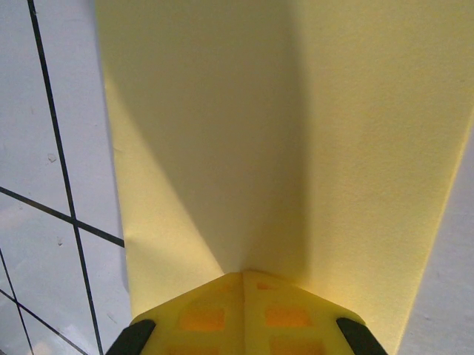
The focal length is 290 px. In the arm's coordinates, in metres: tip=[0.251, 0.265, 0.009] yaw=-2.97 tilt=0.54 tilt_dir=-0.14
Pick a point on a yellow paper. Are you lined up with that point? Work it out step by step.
Yellow paper: pixel (289, 132)
Spot straight below the gripper: (245, 285)
Offset right in the image ≈ 0.014 m
Offset up in the image ≈ 0.050 m
Image right, in the arm's axes = (cos(yaw), sin(yaw)) = (cos(-2.97), sin(-2.97)) = (-0.985, -0.171)
Image up, in the arm's axes = (-sin(yaw), cos(yaw)) = (0.171, -0.985)
Move = offset right * image right + offset up * image up = 0.014 * (-0.985, -0.171) + 0.050 * (0.171, -0.985) = (-0.005, -0.052) m
Goal = tip + move = (0.251, 0.265) + (-0.005, -0.052) = (0.246, 0.213) m
Distance to move = sqrt((-0.005)^2 + (-0.052)^2) = 0.052 m
Lined up (within 0.02 m)? 0.052 >= 0.02, so no
